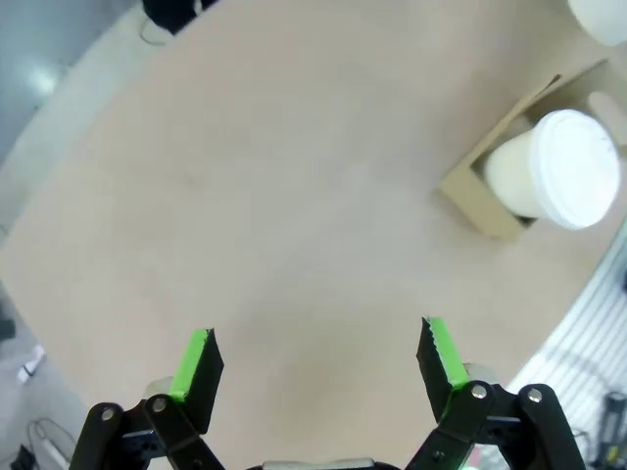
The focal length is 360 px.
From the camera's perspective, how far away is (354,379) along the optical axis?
375 mm

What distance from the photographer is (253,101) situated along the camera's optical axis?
1.278 feet

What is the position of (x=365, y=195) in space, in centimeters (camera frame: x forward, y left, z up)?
(38.5, -5.8, 4.9)

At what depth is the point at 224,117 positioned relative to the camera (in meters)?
0.389

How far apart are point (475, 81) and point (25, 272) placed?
2.172ft

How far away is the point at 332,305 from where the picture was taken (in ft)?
1.245

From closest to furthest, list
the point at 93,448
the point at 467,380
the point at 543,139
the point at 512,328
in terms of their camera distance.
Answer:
the point at 93,448 < the point at 467,380 < the point at 543,139 < the point at 512,328

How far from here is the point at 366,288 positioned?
0.380 m

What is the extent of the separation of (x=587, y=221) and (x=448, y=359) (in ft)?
0.644

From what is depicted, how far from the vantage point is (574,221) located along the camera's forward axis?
20.9 cm

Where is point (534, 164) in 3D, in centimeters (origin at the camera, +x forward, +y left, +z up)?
(20.8, -15.2, 5.2)

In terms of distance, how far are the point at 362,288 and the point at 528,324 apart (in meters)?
0.220

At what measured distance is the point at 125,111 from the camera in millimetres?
390

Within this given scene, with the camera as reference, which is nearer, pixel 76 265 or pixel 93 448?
pixel 93 448

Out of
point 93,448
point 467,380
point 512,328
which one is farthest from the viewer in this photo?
point 512,328

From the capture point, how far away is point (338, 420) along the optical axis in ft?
1.222

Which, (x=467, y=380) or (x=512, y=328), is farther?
(x=512, y=328)

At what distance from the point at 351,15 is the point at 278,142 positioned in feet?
0.661

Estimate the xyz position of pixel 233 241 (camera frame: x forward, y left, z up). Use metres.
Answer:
(0.383, 0.087, -0.001)

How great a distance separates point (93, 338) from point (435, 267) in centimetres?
42.6

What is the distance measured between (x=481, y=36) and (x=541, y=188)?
314mm

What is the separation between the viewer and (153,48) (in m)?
1.318

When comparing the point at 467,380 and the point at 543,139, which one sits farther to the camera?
the point at 543,139
